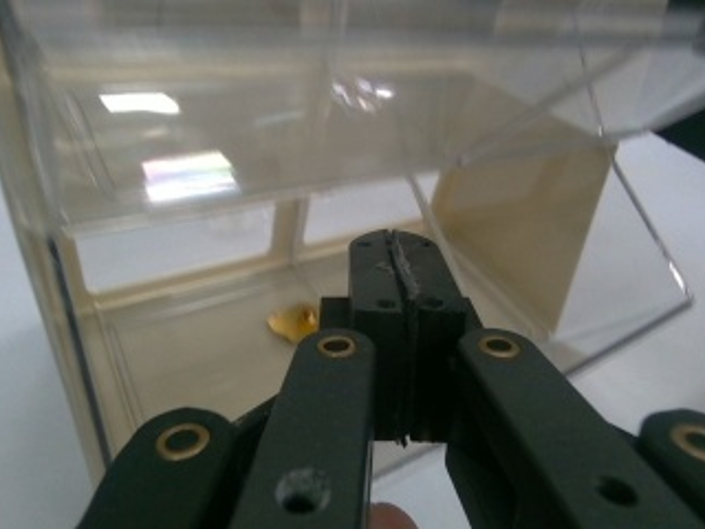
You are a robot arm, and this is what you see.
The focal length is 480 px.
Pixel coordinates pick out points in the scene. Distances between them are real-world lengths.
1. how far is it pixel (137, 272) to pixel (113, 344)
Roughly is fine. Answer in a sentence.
I get 2 in.
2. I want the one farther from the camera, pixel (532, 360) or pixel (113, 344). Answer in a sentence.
It would be pixel (113, 344).
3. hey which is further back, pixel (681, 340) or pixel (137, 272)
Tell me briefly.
pixel (681, 340)
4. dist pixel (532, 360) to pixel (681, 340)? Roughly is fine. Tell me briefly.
Around 13 in.
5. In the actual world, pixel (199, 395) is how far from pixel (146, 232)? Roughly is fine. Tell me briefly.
Estimated: 5 in.
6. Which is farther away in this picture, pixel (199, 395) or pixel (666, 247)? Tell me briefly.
Farther: pixel (666, 247)
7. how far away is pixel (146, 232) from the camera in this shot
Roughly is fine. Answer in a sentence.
The depth is 12 in.
